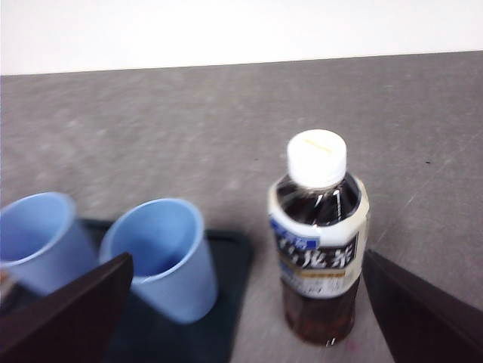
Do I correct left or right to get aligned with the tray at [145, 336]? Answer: Left
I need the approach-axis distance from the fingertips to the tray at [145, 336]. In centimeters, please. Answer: ~14.6 cm
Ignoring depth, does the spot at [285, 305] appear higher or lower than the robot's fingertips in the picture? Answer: Lower
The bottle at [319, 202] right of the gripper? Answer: Yep
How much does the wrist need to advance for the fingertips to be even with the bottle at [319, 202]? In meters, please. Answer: ~0.060 m
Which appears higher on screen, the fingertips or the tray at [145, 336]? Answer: The fingertips
